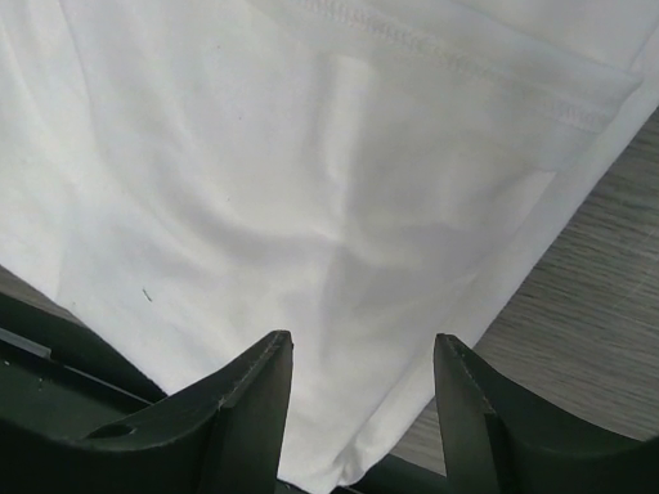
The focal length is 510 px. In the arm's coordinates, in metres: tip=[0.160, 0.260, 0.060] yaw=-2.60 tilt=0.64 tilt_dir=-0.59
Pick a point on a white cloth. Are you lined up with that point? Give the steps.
White cloth: pixel (215, 162)
Spot straight below the gripper: (387, 313)
Offset right in the picture ≈ -0.063 m
Offset up in the picture ≈ 0.049 m
Picture right, in the arm's axes = (cos(yaw), sin(yaw)) = (cos(-2.60), sin(-2.60)) = (-0.857, -0.516)
Picture up, in the arm's axes = (-sin(yaw), cos(yaw)) = (0.516, -0.857)
Move = offset right · picture right + offset up · picture up = -0.063 · (-0.857, -0.516) + 0.049 · (0.516, -0.857) = (0.079, -0.009) m
New position = tip + move = (0.160, 0.260) + (0.079, -0.009) = (0.239, 0.251) m
Length of the move = √(0.079² + (-0.009)²) = 0.080 m
Lined up (within 0.02 m)? 0.080 ≥ 0.02, so no
